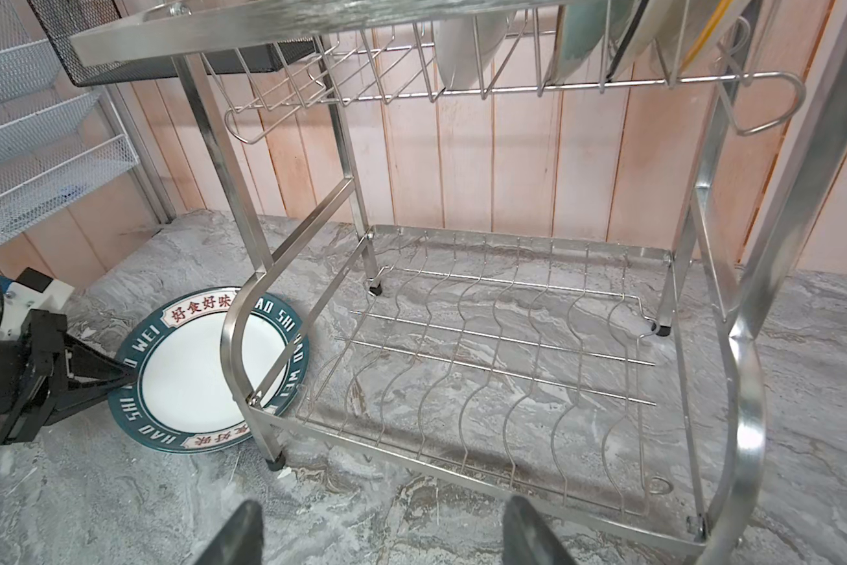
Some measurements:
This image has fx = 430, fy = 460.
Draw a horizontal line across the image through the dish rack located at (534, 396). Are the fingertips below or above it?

In the image, the fingertips are below the dish rack located at (534, 396).

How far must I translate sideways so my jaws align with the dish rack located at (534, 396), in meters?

Maybe 0.137 m right.

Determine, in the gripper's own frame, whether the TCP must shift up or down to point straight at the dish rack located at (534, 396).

It's down.

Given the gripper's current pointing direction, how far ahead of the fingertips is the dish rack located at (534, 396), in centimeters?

Close to 25.6 cm.

